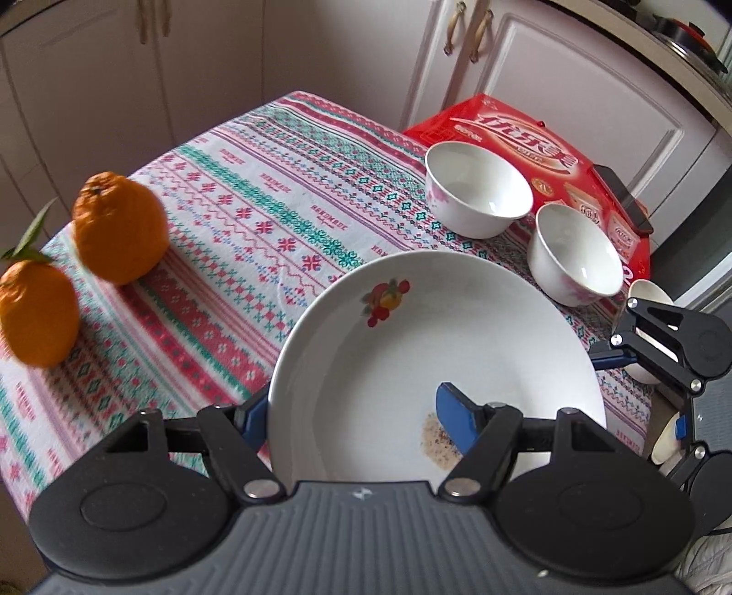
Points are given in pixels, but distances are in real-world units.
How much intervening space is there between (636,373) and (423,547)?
1.097ft

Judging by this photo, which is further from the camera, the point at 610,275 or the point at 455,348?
the point at 610,275

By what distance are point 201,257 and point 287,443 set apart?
0.194 m

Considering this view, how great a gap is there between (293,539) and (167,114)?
3.441 ft

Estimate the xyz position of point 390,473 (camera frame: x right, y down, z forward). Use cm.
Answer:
(1.3, 7.5, 14.2)

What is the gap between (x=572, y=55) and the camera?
45.5 centimetres

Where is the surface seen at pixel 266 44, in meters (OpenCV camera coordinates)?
(-0.312, -0.849, 0.825)

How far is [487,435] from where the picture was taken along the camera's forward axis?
0.270ft

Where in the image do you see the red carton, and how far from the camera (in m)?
(517,132), 0.490 m

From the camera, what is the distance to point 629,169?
0.553m

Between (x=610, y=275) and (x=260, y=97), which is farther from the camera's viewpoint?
(x=260, y=97)

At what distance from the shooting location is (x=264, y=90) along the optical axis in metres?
0.992

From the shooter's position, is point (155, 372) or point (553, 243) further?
point (553, 243)

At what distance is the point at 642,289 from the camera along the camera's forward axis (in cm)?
26.8

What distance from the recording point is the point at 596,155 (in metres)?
0.586

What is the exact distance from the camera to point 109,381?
7.63 inches

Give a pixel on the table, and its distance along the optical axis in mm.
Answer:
(219, 237), 272 mm

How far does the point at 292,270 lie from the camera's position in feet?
0.876

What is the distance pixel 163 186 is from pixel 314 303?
10.42 inches
